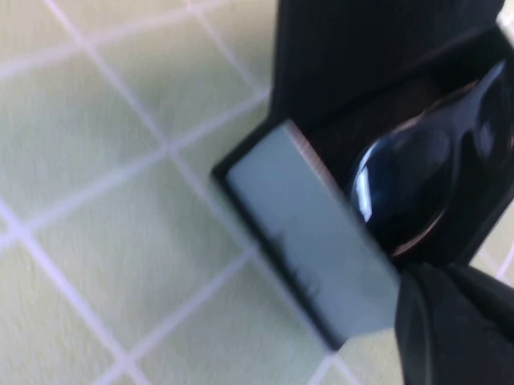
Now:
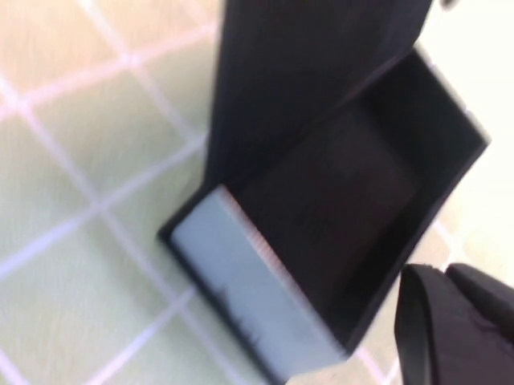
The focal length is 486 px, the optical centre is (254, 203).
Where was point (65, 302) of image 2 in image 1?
[136, 240]
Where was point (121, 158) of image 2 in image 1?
[188, 102]
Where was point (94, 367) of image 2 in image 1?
[167, 309]
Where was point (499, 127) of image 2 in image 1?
out of view
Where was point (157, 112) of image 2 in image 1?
[222, 60]
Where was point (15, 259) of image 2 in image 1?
[85, 193]
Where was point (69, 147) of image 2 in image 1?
[136, 87]
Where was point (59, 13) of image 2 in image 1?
out of view
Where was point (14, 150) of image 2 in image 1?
[81, 86]
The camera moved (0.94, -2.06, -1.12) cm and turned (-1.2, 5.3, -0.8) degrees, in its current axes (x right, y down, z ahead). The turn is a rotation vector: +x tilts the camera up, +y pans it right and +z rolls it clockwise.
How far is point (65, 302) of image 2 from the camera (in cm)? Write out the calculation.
Same point in image 1: (136, 240)
Lens distortion: small
With the camera's turn undone = (136, 240) rotated by (1.2, -5.3, 0.8) degrees = (87, 229)
Parallax in y = 229 - 302 = -73 px
Pixels from centre = 229 - 203 = 26 px
Depth = (focal length · move down - pixels from centre · move ahead) / parallax = (486 · (-2.06) - 26 · (-1.12)) / (-73) = (-1001.16 - (-29.12)) / (-73) = -972.04 / (-73) = 13.3 cm
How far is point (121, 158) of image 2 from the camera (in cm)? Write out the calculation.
Same point in image 1: (188, 102)
Lens distortion: small
With the camera's turn undone = (188, 102) rotated by (1.2, -5.3, 0.8) degrees = (143, 88)
Parallax in y = 88 - 158 = -70 px
Pixels from centre = 88 - 203 = -115 px
Depth = (focal length · move down - pixels from centre · move ahead) / parallax = (486 · (-2.06) - (-115) · (-1.12)) / (-70) = (-1001.16 - 128.8) / (-70) = -1129.96 / (-70) = 16.1 cm
